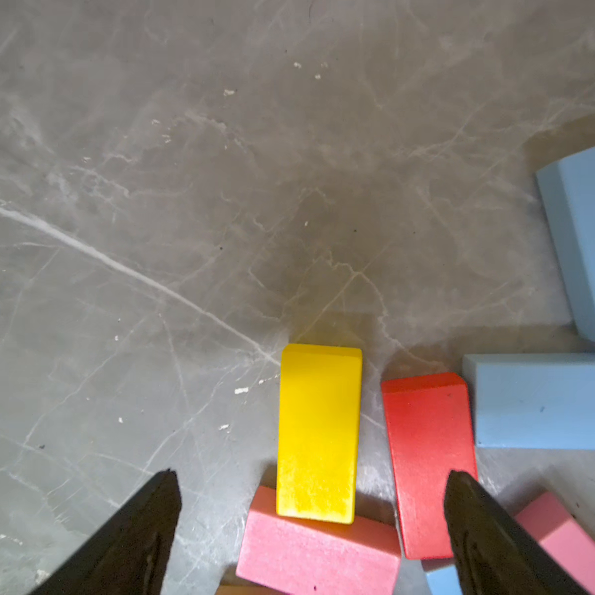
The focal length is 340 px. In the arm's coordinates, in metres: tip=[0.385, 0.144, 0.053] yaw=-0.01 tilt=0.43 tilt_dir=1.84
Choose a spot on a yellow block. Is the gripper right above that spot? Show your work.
Yellow block: pixel (319, 432)
Spot straight below the gripper: (318, 433)
Offset right in the picture ≈ 0.001 m
Offset up in the picture ≈ 0.001 m
Picture right, in the arm's axes = (cos(yaw), sin(yaw)) = (cos(-0.01), sin(-0.01)) = (1.000, -0.010)
Picture up, in the arm's axes = (-sin(yaw), cos(yaw)) = (0.010, 1.000)
Move = offset right * picture right + offset up * picture up = 0.001 * (1.000, -0.010) + 0.001 * (0.010, 1.000) = (0.001, 0.001) m
New position = tip + move = (0.385, 0.144) + (0.001, 0.001) = (0.386, 0.145) m
Length of the move = sqrt(0.001^2 + 0.001^2) = 0.001 m
Lined up (within 0.02 m)? 0.001 < 0.02, so yes
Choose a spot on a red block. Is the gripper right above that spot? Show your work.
Red block: pixel (426, 463)
Spot straight below the gripper: (318, 433)
Offset right in the picture ≈ 0.041 m
Offset up in the picture ≈ -0.008 m
Picture right, in the arm's axes = (cos(yaw), sin(yaw)) = (cos(-0.01), sin(-0.01)) = (1.000, -0.010)
Picture up, in the arm's axes = (-sin(yaw), cos(yaw)) = (0.010, 1.000)
Move = offset right * picture right + offset up * picture up = 0.041 * (1.000, -0.010) + (-0.008) * (0.010, 1.000) = (0.041, -0.008) m
New position = tip + move = (0.385, 0.144) + (0.041, -0.008) = (0.426, 0.136) m
Length of the move = sqrt(0.041^2 + (-0.008)^2) = 0.042 m
Lined up (within 0.02 m)? 0.042 >= 0.02, so no
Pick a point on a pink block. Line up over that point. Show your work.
Pink block: pixel (319, 557)
Spot straight below the gripper: (318, 433)
Offset right in the picture ≈ 0.001 m
Offset up in the picture ≈ -0.047 m
Picture right, in the arm's axes = (cos(yaw), sin(yaw)) = (cos(-0.01), sin(-0.01)) = (1.000, -0.010)
Picture up, in the arm's axes = (-sin(yaw), cos(yaw)) = (0.010, 1.000)
Move = offset right * picture right + offset up * picture up = 0.001 * (1.000, -0.010) + (-0.047) * (0.010, 1.000) = (0.001, -0.047) m
New position = tip + move = (0.385, 0.144) + (0.001, -0.047) = (0.386, 0.097) m
Length of the move = sqrt(0.001^2 + (-0.047)^2) = 0.047 m
Lined up to begin with (within 0.02 m)? 0.047 >= 0.02, so no
